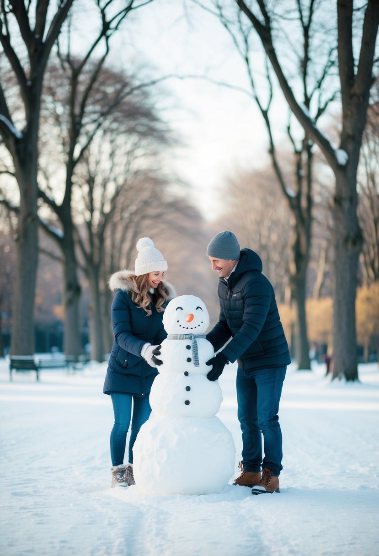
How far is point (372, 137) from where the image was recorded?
24.3 m

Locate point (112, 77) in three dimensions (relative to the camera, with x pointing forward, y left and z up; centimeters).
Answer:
(2184, 246, 641)

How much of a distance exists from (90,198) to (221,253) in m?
21.3

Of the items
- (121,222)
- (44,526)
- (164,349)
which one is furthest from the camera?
(121,222)

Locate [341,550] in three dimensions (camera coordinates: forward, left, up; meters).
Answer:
(3.66, -0.82, -1.47)

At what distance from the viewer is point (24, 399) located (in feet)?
42.9

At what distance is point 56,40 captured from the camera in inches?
746

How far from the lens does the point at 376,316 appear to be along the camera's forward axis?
108 ft

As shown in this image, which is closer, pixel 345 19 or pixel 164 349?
pixel 164 349

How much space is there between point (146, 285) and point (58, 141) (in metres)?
18.4

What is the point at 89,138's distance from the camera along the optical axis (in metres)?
21.5

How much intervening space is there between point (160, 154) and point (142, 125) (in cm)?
471

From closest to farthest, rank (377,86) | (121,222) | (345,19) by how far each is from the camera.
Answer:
(345,19) → (377,86) → (121,222)

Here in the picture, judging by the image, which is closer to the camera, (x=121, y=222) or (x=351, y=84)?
(x=351, y=84)

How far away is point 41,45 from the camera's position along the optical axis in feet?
53.6

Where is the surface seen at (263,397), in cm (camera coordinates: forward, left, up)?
(527, -57, -92)

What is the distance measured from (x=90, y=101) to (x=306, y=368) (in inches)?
448

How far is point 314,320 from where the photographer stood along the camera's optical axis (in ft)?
130

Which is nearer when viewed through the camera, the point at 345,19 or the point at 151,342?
the point at 151,342

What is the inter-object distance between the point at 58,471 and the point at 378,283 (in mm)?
26838

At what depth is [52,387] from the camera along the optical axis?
1608 cm

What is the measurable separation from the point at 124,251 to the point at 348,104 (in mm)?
27401

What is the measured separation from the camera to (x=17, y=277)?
17125 mm
